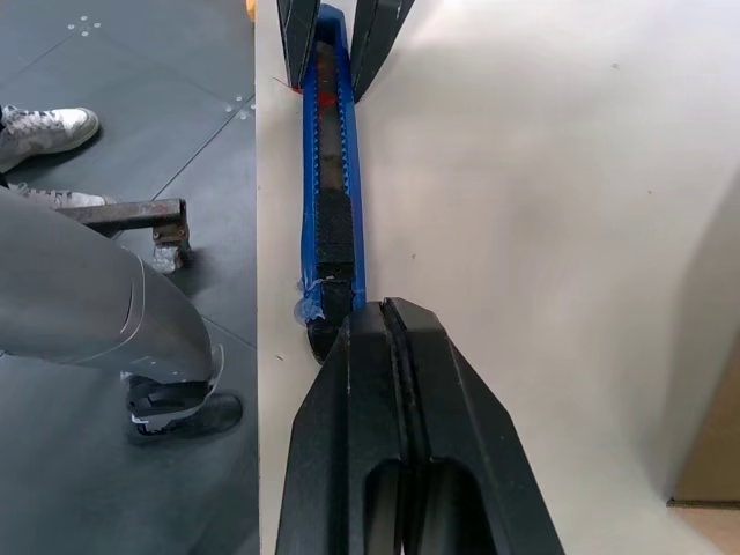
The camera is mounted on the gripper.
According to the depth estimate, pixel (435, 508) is 2.4 inches from the camera.
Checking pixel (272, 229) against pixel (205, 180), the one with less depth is pixel (272, 229).
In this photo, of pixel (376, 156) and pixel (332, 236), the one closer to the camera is pixel (332, 236).
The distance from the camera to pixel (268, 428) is 3.8 inches.
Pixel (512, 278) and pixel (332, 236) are 1.9 inches apart.
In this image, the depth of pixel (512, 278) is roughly 4.7 inches.
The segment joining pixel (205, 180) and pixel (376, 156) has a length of 32.6 inches.
